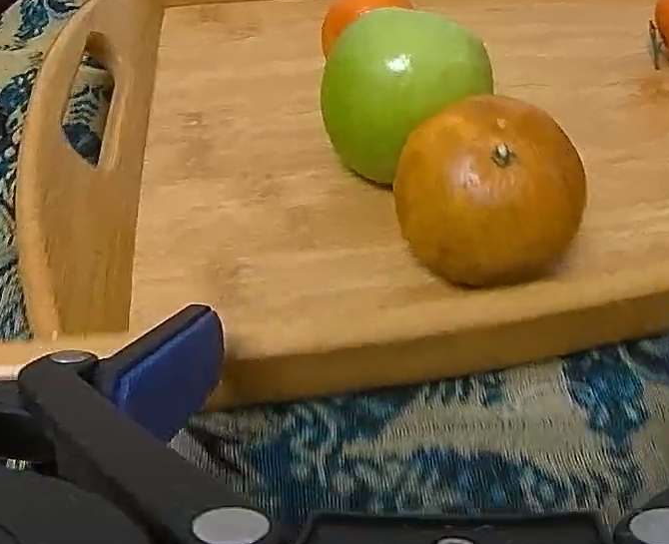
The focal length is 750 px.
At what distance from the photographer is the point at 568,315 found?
7.59 inches

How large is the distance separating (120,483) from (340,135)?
0.182m

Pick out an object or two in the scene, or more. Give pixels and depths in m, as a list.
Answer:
- green apple [401, 92]: 0.227 m
- wooden tray [217, 192]: 0.257 m

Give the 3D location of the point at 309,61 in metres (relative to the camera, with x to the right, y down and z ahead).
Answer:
(-0.012, -0.093, 0.325)

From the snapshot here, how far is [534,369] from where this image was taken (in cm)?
20.9

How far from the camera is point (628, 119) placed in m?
0.288

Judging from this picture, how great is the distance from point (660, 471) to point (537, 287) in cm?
6.2

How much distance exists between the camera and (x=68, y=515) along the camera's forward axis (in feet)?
0.219

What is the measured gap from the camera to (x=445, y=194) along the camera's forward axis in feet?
0.637

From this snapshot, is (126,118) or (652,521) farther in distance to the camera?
(126,118)

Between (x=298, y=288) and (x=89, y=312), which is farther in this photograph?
(x=298, y=288)

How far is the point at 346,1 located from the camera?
284mm

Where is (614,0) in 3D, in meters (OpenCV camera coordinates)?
(0.156, -0.151, 0.378)

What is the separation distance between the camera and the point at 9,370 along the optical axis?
0.579ft

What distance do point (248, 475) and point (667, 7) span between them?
0.273 metres

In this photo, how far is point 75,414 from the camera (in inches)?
3.51

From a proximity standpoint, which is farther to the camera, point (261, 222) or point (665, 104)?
point (665, 104)

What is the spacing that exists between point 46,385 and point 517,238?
0.437 ft
